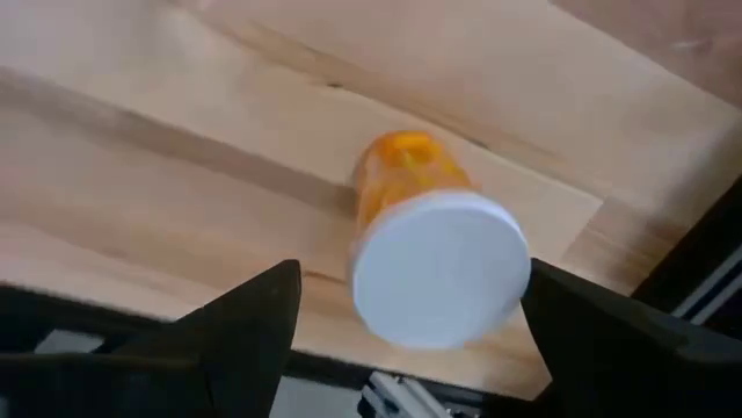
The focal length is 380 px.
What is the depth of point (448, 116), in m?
0.139
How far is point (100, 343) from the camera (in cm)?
17.6
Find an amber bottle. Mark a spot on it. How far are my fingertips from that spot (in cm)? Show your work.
Where the fingertips would meet: pixel (415, 272), depth ≈ 10.9 cm
Amber bottle: pixel (435, 256), depth ≈ 8.7 cm
Ahead = object depth - fingertip depth = 8.7 - 10.9 = -2.2 cm
Right of the fingertips ≈ 0.2 cm
Down from the fingertips ≈ -0.8 cm
Distance = √(ahead² + right² + down²) = √((-2.2)² + 0.2² + (-0.8)²) = 2.3 cm
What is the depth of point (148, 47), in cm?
11.9
